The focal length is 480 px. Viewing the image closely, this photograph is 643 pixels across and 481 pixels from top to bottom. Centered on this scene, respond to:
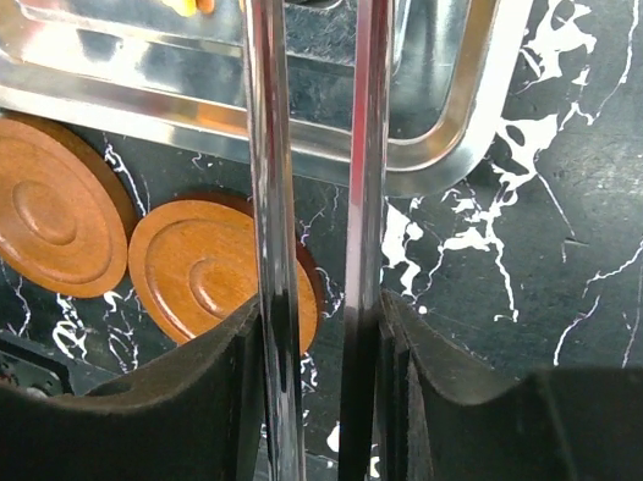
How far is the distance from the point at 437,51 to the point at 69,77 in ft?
0.556

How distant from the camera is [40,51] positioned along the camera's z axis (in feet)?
0.754

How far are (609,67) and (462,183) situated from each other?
2.56 inches

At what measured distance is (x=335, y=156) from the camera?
0.197 m

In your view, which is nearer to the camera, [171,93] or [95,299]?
[171,93]

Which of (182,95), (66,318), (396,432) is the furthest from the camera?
(66,318)

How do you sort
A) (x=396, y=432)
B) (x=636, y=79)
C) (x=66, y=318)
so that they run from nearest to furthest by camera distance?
(x=396, y=432), (x=636, y=79), (x=66, y=318)

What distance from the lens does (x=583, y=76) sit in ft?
0.529

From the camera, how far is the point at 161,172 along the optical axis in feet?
0.795

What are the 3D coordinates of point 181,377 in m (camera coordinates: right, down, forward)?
(-0.023, 0.022, 0.079)

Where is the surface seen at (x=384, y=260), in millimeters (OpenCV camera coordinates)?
(30, 10, 225)

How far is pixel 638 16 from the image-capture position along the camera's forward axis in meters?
0.148

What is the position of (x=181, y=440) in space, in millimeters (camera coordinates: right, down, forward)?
(-18, 26, 63)

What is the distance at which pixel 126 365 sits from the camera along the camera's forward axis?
0.336 metres

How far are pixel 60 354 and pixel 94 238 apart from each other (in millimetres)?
140

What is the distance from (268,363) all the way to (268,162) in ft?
0.161

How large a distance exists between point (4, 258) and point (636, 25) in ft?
1.104

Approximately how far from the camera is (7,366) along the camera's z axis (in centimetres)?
37.8

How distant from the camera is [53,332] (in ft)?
1.130

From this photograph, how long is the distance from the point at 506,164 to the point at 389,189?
0.047 meters

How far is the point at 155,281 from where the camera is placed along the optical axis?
267mm

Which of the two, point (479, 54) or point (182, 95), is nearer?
point (479, 54)
